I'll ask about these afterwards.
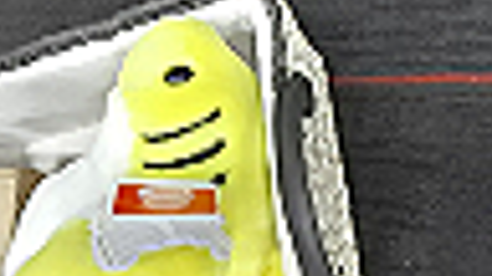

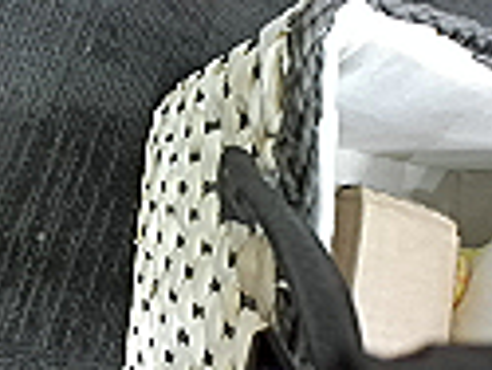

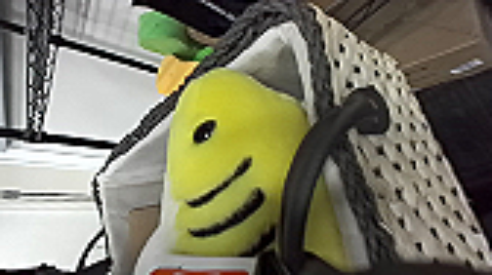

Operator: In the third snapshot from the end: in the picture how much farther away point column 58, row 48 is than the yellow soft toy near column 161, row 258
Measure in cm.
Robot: Close to 13.9 centimeters.
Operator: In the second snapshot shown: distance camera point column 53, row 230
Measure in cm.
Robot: Close to 22.9 centimeters.
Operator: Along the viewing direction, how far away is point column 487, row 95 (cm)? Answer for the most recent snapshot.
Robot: Looks like 68.9 centimeters.
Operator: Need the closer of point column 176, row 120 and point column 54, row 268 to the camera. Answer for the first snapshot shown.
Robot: Point column 54, row 268, by the look of it.
